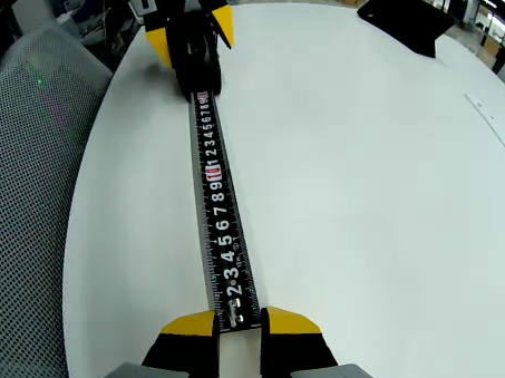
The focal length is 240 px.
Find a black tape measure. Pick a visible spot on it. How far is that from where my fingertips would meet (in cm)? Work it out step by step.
Where the fingertips would meet: at (248, 301), depth ≈ 12.5 cm
Black tape measure: at (227, 262), depth ≈ 13.2 cm
Forward = object depth - fingertip depth = 13.2 - 12.5 = 0.7 cm
Right of the fingertips ≈ -1.2 cm
Down from the fingertips ≈ -2.2 cm
Distance = √(forward² + right² + down²) = √(0.7² + (-1.2)² + (-2.2)²) = 2.6 cm
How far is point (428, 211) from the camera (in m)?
0.15
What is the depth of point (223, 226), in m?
0.14
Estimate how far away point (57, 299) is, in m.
0.14
